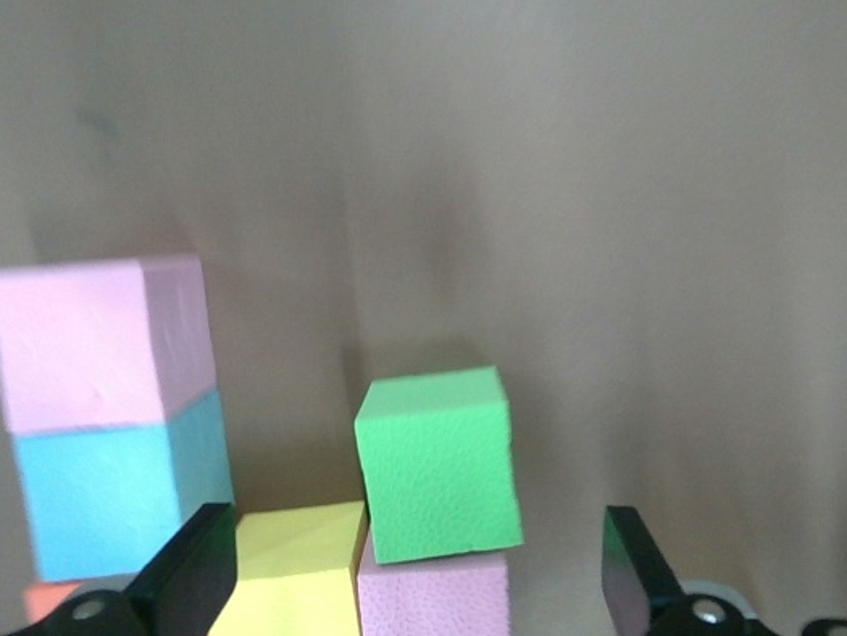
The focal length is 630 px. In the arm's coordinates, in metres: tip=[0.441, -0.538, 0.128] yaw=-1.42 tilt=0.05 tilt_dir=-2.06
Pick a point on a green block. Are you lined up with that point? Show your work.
Green block: pixel (433, 431)
Going straight down, the gripper lands at: (423, 444)
Offset right in the picture ≈ 0.004 m
Offset up in the picture ≈ 0.005 m
Picture right, in the arm's axes = (cos(yaw), sin(yaw)) = (cos(-1.42), sin(-1.42)) = (0.150, -0.989)
Picture up, in the arm's axes = (-sin(yaw), cos(yaw)) = (0.989, 0.150)
Move = offset right × picture right + offset up × picture up = 0.004 × (0.150, -0.989) + 0.005 × (0.989, 0.150) = (0.006, -0.003) m
Target = tip + move = (0.441, -0.538) + (0.006, -0.003) = (0.447, -0.541) m
Distance to move = √(0.006² + (-0.003)²) = 0.007 m
Lined up (within 0.02 m)? 0.007 < 0.02, so yes
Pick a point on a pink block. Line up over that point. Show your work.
Pink block: pixel (104, 343)
Going straight down, the gripper lands at: (423, 444)
Offset right in the picture ≈ -0.117 m
Offset up in the picture ≈ 0.043 m
Picture right, in the arm's axes = (cos(yaw), sin(yaw)) = (cos(-1.42), sin(-1.42)) = (0.150, -0.989)
Picture up, in the arm's axes = (-sin(yaw), cos(yaw)) = (0.989, 0.150)
Move = offset right × picture right + offset up × picture up = -0.117 × (0.150, -0.989) + 0.043 × (0.989, 0.150) = (0.025, 0.122) m
Target = tip + move = (0.441, -0.538) + (0.025, 0.122) = (0.466, -0.416) m
Distance to move = √(0.025² + 0.122²) = 0.125 m
Lined up before moving (within 0.02 m)? 0.125 ≥ 0.02, so no
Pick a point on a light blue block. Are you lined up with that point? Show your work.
Light blue block: pixel (107, 491)
Going straight down, the gripper lands at: (423, 444)
Offset right in the picture ≈ -0.120 m
Offset up in the picture ≈ -0.014 m
Picture right, in the arm's axes = (cos(yaw), sin(yaw)) = (cos(-1.42), sin(-1.42)) = (0.150, -0.989)
Picture up, in the arm's axes = (-sin(yaw), cos(yaw)) = (0.989, 0.150)
Move = offset right × picture right + offset up × picture up = -0.120 × (0.150, -0.989) + (-0.014) × (0.989, 0.150) = (-0.032, 0.117) m
Target = tip + move = (0.441, -0.538) + (-0.032, 0.117) = (0.409, -0.421) m
Distance to move = √((-0.032)² + 0.117²) = 0.121 m
Lined up (within 0.02 m)? 0.121 ≥ 0.02, so no
